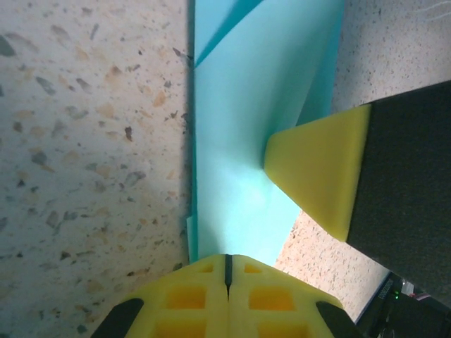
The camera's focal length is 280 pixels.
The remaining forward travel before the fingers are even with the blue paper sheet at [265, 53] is 0.037 m.
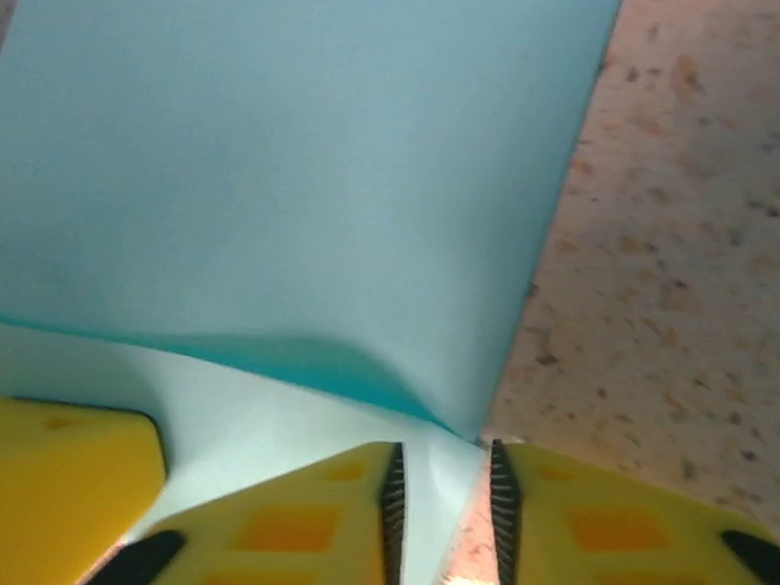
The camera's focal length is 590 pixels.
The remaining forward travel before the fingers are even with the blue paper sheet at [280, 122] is 0.039 m.
